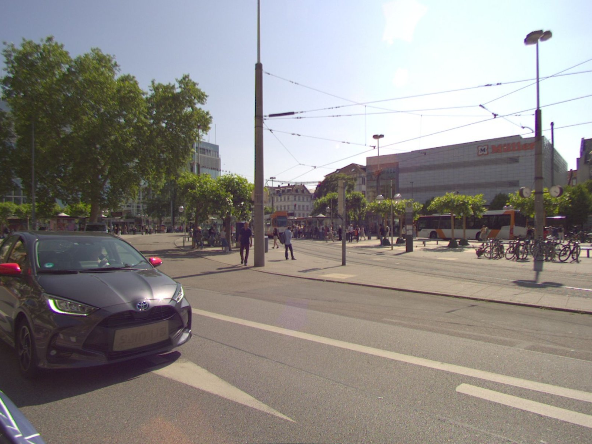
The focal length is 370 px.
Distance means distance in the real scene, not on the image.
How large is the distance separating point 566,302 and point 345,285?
219 inches

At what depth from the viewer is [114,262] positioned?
5.56 meters

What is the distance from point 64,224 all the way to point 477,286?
4648 cm

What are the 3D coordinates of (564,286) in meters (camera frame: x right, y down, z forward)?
(8.25, 1.92, 11.41)

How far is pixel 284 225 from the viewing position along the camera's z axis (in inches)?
1963

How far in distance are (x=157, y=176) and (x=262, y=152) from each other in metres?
28.6

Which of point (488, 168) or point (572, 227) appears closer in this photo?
point (572, 227)

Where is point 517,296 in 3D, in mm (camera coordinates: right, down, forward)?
(5642, 1852, 9453)

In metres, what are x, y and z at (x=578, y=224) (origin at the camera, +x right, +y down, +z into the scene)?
(38.22, 0.38, 50.06)

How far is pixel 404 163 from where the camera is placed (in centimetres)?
6910

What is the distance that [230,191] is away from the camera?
23.7 m

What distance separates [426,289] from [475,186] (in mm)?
58619

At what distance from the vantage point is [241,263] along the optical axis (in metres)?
19.1

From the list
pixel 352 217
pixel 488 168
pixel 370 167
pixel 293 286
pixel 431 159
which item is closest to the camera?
pixel 293 286

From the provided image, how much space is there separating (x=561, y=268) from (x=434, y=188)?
5209cm

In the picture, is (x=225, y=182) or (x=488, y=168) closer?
(x=225, y=182)

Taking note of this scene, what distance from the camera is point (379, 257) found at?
23.6m

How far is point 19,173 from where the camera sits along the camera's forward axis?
125 ft

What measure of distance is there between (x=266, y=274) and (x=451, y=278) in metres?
7.01

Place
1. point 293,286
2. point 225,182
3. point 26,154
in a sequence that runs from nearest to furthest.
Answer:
point 293,286, point 225,182, point 26,154

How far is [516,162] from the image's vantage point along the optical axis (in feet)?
193

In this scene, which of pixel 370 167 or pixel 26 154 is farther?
pixel 370 167

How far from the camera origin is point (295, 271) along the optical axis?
15.3 meters
